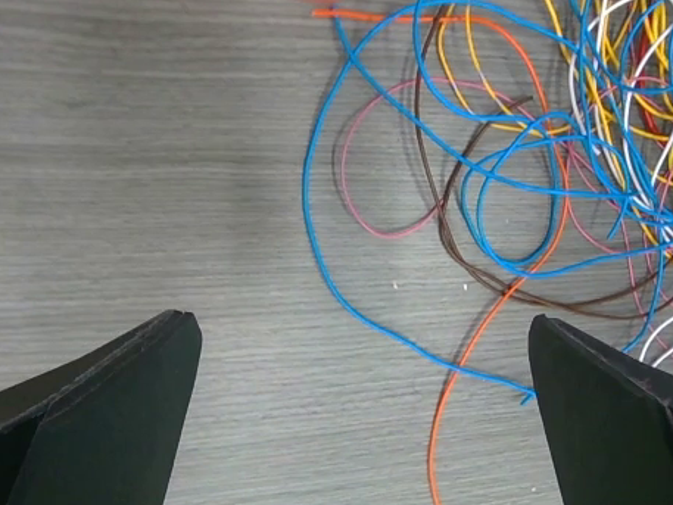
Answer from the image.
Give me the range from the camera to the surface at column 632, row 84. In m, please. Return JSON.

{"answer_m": 0.247}

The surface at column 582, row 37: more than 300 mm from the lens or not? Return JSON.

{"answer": false}

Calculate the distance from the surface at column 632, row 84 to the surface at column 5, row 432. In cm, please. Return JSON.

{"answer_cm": 26.2}

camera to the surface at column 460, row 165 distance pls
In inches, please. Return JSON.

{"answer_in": 9.9}

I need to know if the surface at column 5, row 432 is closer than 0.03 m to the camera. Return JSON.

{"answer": false}

